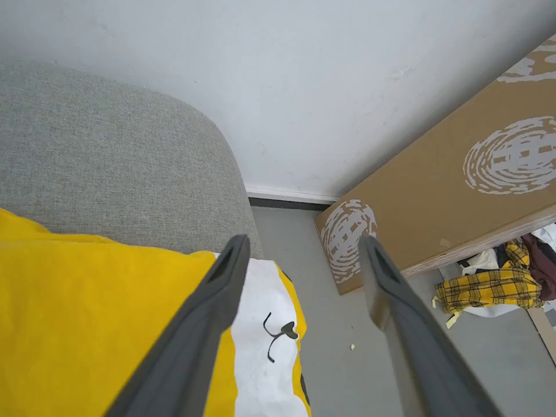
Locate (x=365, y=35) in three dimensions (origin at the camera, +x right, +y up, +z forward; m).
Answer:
(0.136, 0.270, 0.427)

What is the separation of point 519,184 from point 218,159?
0.479 m

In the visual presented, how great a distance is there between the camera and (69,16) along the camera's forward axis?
33.2 cm

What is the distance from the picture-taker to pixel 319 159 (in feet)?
2.279

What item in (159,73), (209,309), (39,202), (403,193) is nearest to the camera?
(209,309)

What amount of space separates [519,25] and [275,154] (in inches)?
20.53

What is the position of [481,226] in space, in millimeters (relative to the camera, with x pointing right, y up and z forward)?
(367, -32, 479)

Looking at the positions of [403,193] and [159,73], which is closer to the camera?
[159,73]

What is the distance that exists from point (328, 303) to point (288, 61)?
1.828 feet

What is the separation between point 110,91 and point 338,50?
0.330 metres

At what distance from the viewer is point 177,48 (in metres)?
0.391

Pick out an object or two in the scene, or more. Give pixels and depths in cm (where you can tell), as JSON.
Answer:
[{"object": "leaning brown board", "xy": [457, 191], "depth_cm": 52.1}, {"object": "white wall", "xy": [283, 88], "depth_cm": 48.5}, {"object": "floor", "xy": [329, 325]}, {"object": "garment", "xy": [51, 306]}]

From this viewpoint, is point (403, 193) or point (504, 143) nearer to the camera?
point (504, 143)

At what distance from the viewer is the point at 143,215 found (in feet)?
0.780

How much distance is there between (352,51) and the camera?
1.478ft

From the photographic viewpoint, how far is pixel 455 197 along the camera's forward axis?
0.524 meters

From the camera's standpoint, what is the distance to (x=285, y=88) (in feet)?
1.601

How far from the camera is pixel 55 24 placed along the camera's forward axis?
0.335 m
